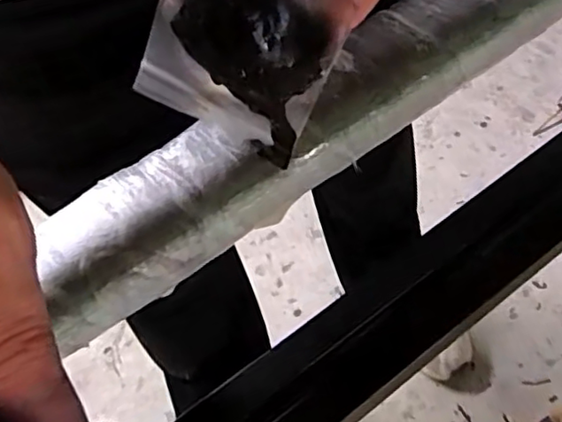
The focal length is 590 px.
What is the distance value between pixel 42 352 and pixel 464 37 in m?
0.268

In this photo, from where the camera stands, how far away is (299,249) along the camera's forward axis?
1168mm

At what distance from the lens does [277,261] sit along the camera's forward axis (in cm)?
117.4

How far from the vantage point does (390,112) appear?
339 millimetres

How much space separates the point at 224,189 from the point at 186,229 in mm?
27

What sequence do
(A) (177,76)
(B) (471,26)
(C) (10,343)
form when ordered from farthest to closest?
(B) (471,26), (A) (177,76), (C) (10,343)

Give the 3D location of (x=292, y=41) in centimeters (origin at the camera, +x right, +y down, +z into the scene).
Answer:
(0.5, -6.5, 22.9)

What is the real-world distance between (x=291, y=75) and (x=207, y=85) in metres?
0.036

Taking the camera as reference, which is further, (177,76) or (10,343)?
(177,76)

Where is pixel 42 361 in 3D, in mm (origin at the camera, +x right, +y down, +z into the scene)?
(-62, 40, 183)

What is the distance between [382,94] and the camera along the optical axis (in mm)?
329

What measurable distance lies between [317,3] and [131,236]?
15.3cm

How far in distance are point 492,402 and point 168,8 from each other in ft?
2.899

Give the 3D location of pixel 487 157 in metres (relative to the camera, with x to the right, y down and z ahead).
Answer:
(0.427, -0.111, 1.175)

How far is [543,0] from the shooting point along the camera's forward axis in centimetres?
34.9

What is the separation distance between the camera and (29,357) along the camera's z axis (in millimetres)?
181

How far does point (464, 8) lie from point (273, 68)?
17.0 centimetres

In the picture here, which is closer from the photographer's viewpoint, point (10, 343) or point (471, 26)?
point (10, 343)

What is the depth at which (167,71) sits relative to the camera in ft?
0.816

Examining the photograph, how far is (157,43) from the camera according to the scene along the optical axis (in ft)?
0.806

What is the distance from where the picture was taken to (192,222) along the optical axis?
0.319 meters

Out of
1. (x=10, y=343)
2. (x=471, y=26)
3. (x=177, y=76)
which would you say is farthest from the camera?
(x=471, y=26)
